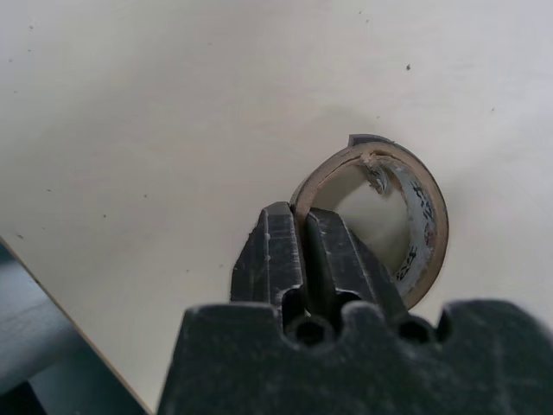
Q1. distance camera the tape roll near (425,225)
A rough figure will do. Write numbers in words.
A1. Eleven centimetres.

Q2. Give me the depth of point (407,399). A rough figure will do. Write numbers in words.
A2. Five centimetres.

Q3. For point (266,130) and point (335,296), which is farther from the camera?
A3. Point (266,130).

